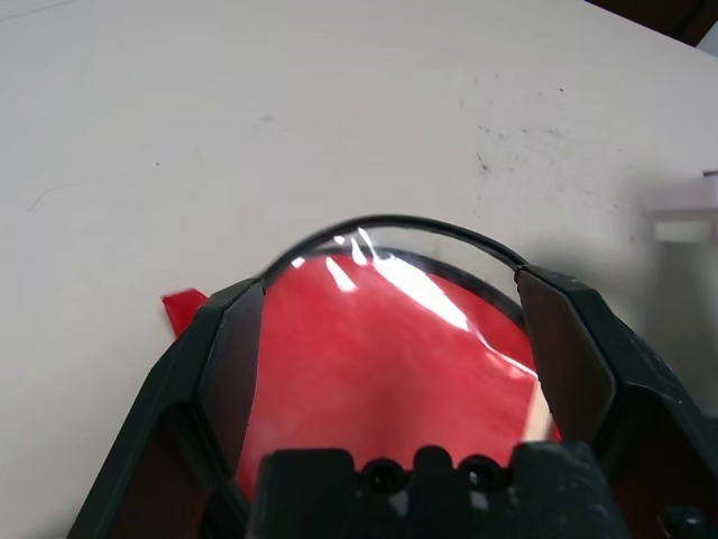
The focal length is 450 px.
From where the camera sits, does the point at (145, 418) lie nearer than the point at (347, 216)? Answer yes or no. Yes.
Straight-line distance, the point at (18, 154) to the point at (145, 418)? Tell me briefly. Approximately 27.8 cm.
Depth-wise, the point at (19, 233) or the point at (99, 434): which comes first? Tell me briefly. Closer: the point at (99, 434)
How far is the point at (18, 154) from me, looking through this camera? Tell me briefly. 26.8 cm.
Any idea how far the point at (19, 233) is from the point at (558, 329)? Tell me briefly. Looks like 26.7 cm.
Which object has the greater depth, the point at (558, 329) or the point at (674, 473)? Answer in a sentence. The point at (558, 329) is farther.
